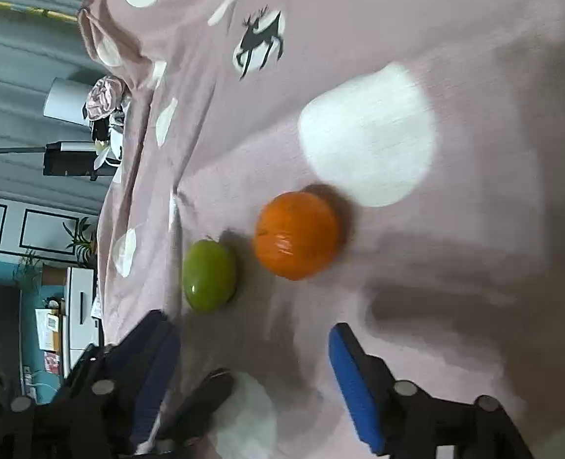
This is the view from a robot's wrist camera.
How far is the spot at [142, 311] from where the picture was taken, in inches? About 12.5 in
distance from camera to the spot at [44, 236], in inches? About 70.7 in
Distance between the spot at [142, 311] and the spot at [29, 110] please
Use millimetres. About 1369 mm
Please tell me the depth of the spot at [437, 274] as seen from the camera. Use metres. About 0.112 m
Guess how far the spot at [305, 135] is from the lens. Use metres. About 0.148 m
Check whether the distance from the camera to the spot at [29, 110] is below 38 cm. No
